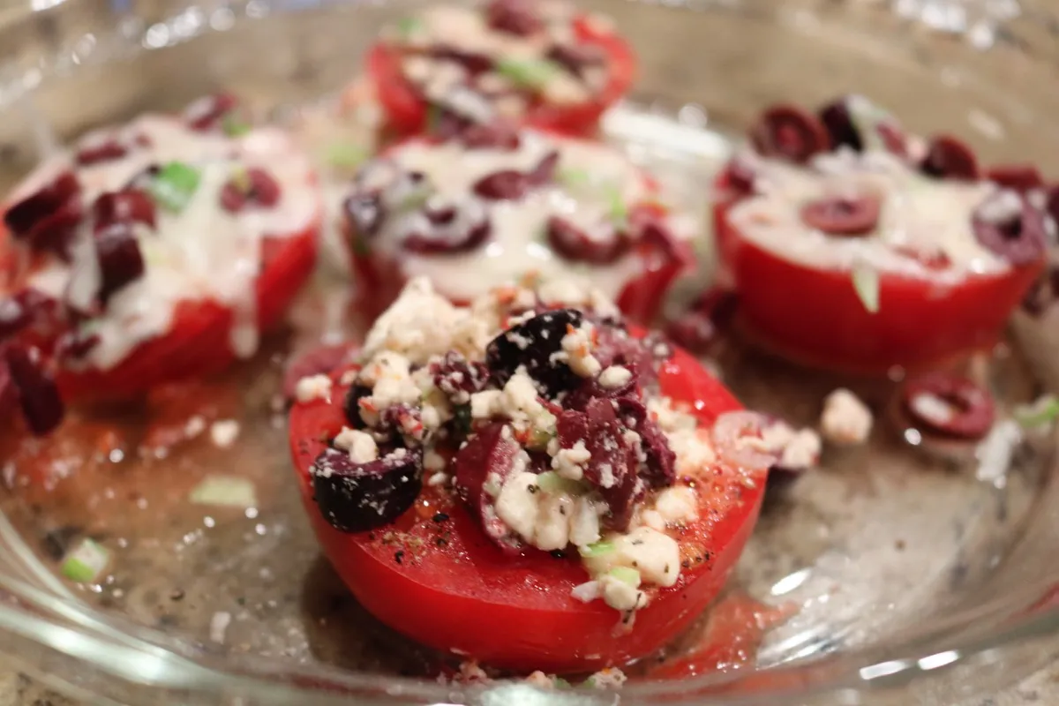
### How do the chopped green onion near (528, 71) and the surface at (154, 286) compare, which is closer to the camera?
The surface at (154, 286).

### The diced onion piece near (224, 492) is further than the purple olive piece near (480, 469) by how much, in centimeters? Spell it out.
Five centimetres.

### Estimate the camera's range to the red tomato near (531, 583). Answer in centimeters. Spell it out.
Twenty-one centimetres.

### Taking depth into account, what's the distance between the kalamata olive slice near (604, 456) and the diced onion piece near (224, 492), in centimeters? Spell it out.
Eight centimetres.

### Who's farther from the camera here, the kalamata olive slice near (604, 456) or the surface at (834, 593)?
The surface at (834, 593).

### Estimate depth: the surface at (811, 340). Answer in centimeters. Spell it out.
Twenty-nine centimetres.

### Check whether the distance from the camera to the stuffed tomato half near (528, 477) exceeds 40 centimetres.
No.

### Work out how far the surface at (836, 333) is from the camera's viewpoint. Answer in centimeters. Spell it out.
Twenty-eight centimetres.

